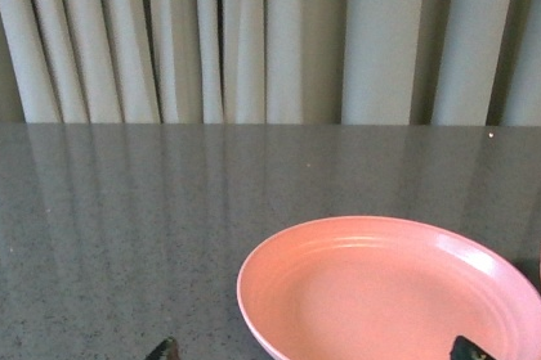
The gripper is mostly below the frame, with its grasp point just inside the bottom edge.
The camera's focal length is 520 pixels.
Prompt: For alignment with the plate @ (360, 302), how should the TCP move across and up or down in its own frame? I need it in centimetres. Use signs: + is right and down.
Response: (6.1, 14.8)

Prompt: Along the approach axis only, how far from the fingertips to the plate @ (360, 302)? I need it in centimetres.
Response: 20.7

